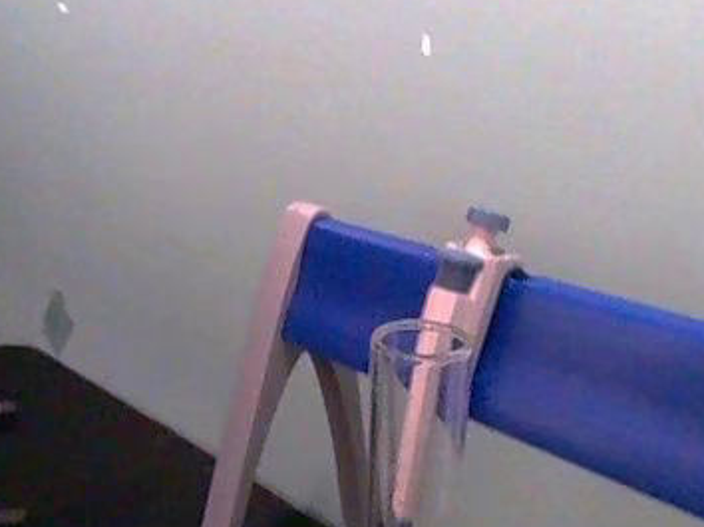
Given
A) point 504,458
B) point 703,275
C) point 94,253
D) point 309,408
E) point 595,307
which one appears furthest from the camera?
point 94,253

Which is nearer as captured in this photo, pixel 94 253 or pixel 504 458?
pixel 504 458

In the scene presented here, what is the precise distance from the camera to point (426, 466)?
123 millimetres

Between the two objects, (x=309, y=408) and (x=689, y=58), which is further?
(x=309, y=408)

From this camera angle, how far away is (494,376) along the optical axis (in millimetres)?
333

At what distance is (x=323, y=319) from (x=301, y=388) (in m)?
0.223

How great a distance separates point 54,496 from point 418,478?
0.577 m

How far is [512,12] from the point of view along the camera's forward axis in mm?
439

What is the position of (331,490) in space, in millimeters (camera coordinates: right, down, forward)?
(-16, 179, 606)

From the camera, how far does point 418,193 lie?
19.82 inches

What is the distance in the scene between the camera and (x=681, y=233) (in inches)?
15.37

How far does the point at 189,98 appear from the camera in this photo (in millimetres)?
651

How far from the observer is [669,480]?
0.280m

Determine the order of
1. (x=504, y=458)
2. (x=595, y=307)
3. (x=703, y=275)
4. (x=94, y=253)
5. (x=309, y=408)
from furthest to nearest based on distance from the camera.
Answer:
(x=94, y=253) → (x=309, y=408) → (x=504, y=458) → (x=703, y=275) → (x=595, y=307)

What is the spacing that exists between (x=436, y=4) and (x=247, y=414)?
0.861 ft

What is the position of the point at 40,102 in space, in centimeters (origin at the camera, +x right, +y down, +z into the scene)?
(-31.8, -16.4, 82.0)

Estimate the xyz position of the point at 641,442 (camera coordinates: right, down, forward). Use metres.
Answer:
(0.109, 0.068, 0.289)

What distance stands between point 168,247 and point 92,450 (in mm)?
195

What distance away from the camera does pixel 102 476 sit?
0.655 m

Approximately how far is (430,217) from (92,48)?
40.9cm

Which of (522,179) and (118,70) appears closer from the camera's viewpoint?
(522,179)

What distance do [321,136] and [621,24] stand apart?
224 mm

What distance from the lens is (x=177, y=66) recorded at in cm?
65.6
